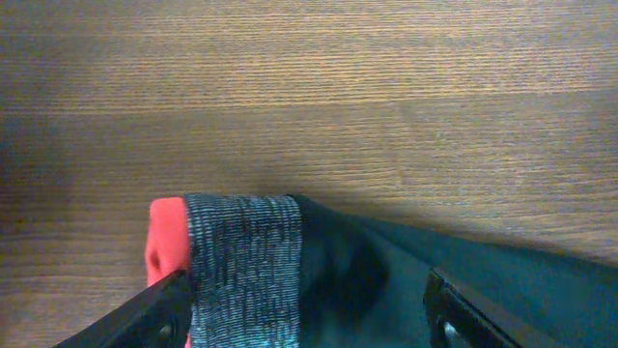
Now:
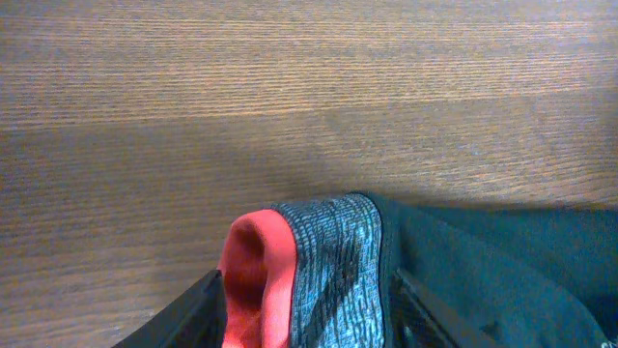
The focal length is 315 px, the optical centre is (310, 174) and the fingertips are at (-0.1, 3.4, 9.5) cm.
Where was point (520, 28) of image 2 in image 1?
out of view
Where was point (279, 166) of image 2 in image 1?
[351, 154]
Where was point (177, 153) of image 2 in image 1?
[257, 138]
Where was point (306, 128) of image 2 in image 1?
[380, 118]
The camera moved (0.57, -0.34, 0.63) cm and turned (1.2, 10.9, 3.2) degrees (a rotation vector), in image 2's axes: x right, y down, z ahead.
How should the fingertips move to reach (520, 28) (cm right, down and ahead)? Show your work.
Match in image 1: out of view, so can't triangulate
Estimated depth ≈ 23.4 cm
Right of the camera ≈ 15.9 cm
Down from the camera ≈ -11.0 cm
Offset = (right, down, depth) - fingertips = (15.9, -11.0, 23.4) - (-0.1, 3.4, 9.5) = (16.0, -14.4, 13.9) cm
Is that point where the fingertips would close? no
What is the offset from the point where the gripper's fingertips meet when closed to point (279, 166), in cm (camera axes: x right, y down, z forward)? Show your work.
Match in image 1: (351, 154)
Lens distortion: small
Without the rotation = (351, 154) rotated by (-1.2, -10.9, -3.2) degrees = (290, 160)
Parallax in x = 290 - 279 = 11 px
Pixels from centre = 290 - 310 = -20 px
Depth = (focal length * move right - pixels from centre * move ahead) / parallax = (315 * 0.57 - (-20) * 0.63) / 11 = (179.55 - (-12.6)) / 11 = 192.15 / 11 = 17.5 cm
Right of the camera = (x - centre x) * depth / focal length = (279 - 310) * 17.5 / 315 = -1.7 cm
Down from the camera = (y - centre y) * depth / focal length = (166 - 174) * 17.5 / 315 = -0.4 cm
Offset = (right, down, depth) - fingertips = (-1.7, -0.4, 17.5) - (-0.1, 3.4, 9.5) = (-1.6, -3.8, 8.0) cm
Is that point where the fingertips would close? no
